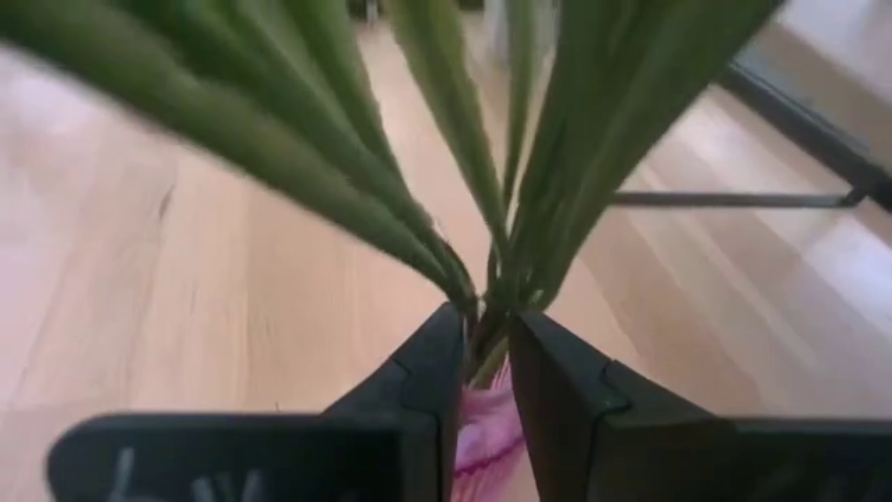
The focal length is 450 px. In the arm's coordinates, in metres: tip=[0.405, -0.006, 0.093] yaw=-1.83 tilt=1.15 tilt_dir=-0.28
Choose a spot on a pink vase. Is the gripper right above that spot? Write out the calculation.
Pink vase: at (491, 432)
Spot straight below the gripper: (477, 387)
Gap right in the picture ≈ 0.004 m
Gap up in the picture ≈ -0.009 m
Picture right, in the arm's axes = (cos(yaw), sin(yaw)) = (cos(-1.83), sin(-1.83)) = (-0.256, -0.967)
Picture up, in the arm's axes = (-sin(yaw), cos(yaw)) = (0.967, -0.256)
Move = gap right × picture right + gap up × picture up = 0.004 × (-0.256, -0.967) + (-0.009) × (0.967, -0.256) = (-0.010, -0.002) m
New position = tip + move = (0.405, -0.006) + (-0.010, -0.002) = (0.395, -0.008) m
Length of the move = √((-0.010)² + (-0.002)²) = 0.010 m
Lined up (within 0.02 m)? 0.010 < 0.02, so yes
